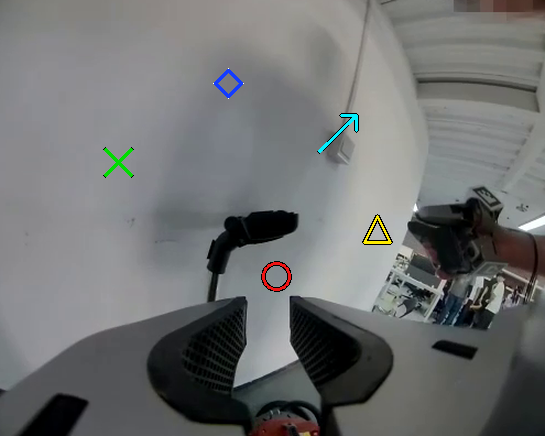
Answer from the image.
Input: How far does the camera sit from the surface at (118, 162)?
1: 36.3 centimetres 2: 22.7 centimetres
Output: 2: 22.7 centimetres
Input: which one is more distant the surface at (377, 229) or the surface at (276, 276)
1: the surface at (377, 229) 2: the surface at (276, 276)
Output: 1: the surface at (377, 229)
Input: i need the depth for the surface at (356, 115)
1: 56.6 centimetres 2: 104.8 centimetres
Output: 1: 56.6 centimetres
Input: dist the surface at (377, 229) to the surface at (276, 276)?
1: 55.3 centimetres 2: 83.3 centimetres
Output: 2: 83.3 centimetres
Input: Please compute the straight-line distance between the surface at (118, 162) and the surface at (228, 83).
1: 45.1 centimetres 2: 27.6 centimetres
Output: 2: 27.6 centimetres
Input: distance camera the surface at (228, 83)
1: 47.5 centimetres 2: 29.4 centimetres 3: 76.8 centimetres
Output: 2: 29.4 centimetres
